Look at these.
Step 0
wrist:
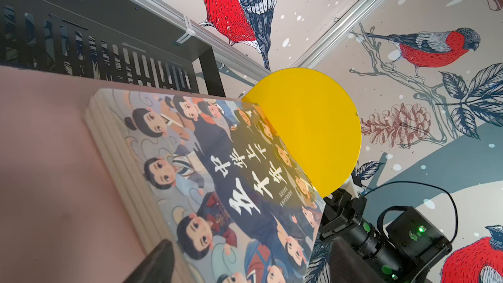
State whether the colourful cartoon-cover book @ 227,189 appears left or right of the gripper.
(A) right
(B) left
B
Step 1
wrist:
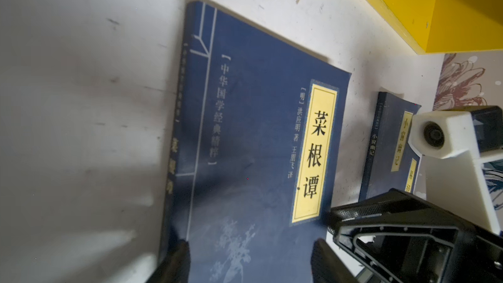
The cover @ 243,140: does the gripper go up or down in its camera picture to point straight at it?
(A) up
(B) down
A
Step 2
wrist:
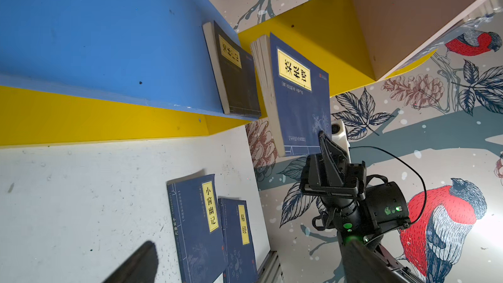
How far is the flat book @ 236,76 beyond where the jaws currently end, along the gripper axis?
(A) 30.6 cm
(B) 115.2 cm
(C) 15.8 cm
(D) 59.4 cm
A
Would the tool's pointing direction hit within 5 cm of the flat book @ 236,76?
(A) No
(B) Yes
B
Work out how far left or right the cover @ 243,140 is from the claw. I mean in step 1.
0.2 cm to the left
